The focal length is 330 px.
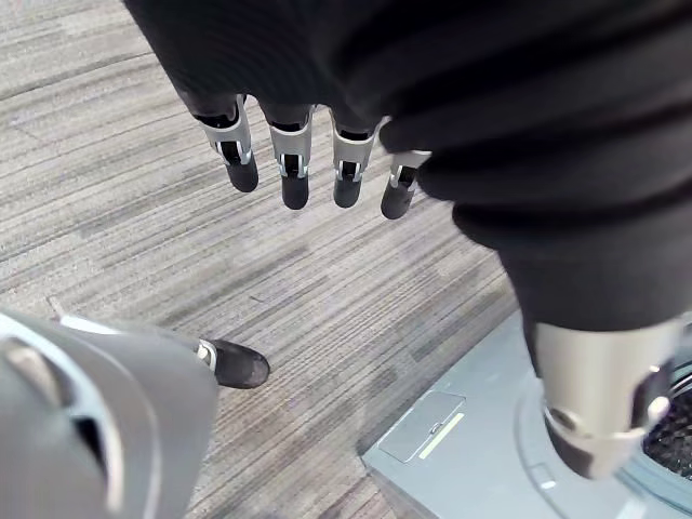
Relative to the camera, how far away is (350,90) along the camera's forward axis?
0.063 metres

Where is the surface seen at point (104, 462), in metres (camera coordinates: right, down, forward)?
(-0.096, 0.074, 0.125)

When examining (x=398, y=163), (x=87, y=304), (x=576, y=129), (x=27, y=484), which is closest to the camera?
(x=576, y=129)

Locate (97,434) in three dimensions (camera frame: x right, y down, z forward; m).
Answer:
(-0.099, 0.063, 0.126)

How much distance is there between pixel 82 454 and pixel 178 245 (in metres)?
0.478

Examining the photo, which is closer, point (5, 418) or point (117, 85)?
point (5, 418)

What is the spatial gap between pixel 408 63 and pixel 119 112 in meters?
0.699

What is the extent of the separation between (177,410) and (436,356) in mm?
543

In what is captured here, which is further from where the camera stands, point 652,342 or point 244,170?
point 244,170

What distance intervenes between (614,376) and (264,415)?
0.541 metres

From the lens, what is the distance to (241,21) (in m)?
0.061

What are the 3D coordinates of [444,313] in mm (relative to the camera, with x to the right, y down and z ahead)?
(186, 88, 669)

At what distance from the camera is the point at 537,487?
32.3cm

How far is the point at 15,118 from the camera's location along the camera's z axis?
20.27 inches

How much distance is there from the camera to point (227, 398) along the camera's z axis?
52.0cm

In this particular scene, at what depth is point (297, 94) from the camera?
0.255 feet

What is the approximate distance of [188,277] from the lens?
0.539m

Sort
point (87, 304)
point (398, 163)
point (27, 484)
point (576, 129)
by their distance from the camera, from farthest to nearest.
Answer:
1. point (87, 304)
2. point (398, 163)
3. point (27, 484)
4. point (576, 129)

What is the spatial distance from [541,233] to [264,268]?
1.800 ft

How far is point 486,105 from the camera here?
50mm

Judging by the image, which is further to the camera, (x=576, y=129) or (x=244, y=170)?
(x=244, y=170)

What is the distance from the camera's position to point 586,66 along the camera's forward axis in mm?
46

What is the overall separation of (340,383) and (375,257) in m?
0.244
